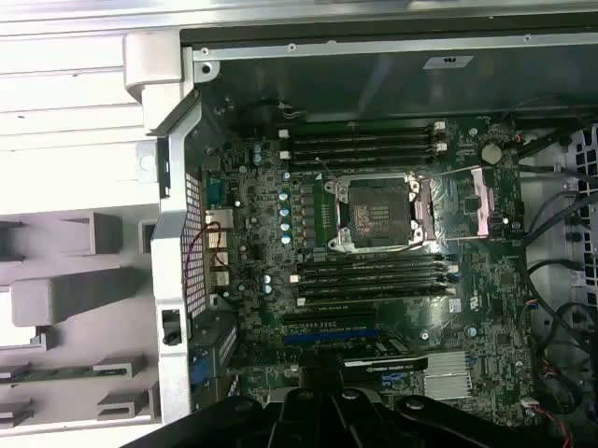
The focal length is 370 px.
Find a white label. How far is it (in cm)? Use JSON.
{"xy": [458, 63], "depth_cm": 25.5}
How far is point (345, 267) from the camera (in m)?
0.36
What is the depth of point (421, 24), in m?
0.21
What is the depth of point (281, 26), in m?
0.21
